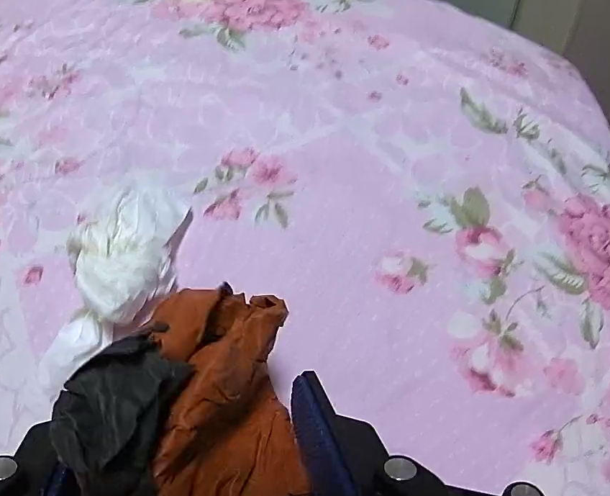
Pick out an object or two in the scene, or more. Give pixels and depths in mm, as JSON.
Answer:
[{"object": "crumpled white tissue", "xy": [126, 257], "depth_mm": 153}, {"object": "crumpled orange-and-black wrapper", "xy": [213, 451], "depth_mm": 97}]

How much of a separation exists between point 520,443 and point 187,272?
0.151m

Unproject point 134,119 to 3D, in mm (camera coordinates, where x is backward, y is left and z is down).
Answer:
(-230, 93, -75)

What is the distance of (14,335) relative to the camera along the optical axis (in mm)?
146

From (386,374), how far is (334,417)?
68mm

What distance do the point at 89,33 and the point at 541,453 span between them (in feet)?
1.261

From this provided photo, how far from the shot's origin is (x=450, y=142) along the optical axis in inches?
9.57

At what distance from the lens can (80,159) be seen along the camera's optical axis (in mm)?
207

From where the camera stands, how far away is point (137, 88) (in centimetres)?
24.7

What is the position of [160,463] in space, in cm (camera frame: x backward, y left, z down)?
(-8.4, 2.9, 4.7)

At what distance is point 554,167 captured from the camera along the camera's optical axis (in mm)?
245

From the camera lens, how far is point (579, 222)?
0.218 meters

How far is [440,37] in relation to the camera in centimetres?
32.7

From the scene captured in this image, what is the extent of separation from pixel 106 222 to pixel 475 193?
17.9 cm

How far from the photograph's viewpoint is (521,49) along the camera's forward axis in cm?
35.6

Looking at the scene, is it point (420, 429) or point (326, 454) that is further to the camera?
point (420, 429)

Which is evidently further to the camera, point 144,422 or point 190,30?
point 190,30

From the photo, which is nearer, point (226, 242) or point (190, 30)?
point (226, 242)
